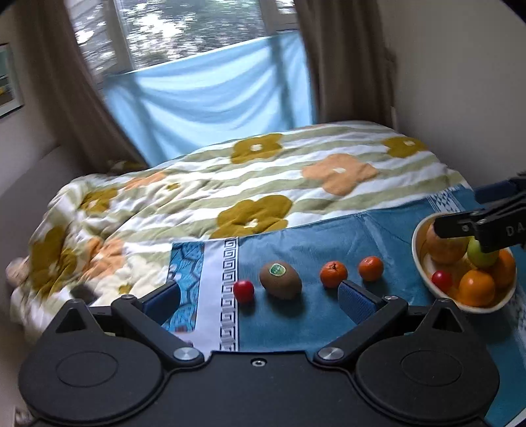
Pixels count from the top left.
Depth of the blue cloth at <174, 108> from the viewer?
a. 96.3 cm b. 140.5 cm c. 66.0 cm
b.

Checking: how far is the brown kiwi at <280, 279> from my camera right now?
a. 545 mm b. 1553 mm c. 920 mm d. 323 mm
d.

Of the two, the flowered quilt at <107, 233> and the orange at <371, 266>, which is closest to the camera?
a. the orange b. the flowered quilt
a.

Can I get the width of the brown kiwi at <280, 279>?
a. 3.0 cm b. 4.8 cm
b.

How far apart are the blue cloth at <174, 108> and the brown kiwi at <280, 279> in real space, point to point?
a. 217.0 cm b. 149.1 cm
b.

